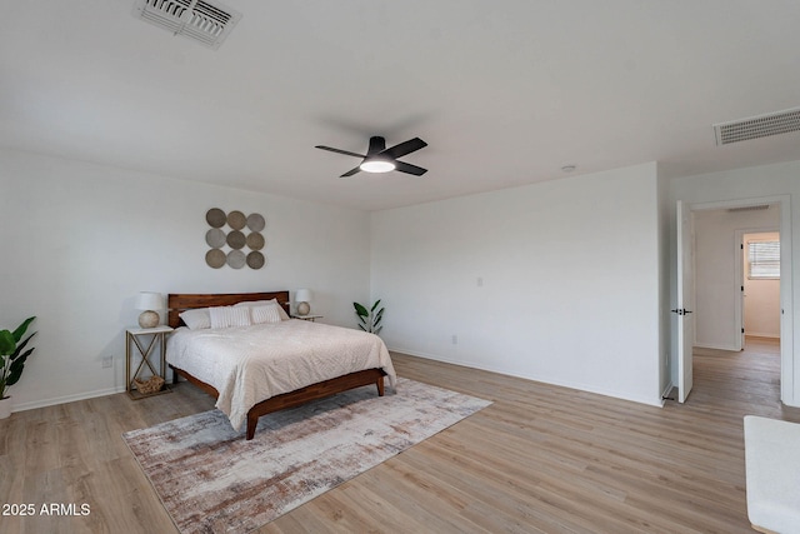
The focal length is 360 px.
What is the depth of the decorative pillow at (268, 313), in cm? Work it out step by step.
Edges: (251, 315), (279, 312)
Actual size: about 39.3 cm
Size in pixels = sqrt((279 - 251)^2 + (315 - 312)^2) = 28 px
Distance = focal length * actual size / size in pixels = 360 * 39.3 / 28 = 505.3 cm
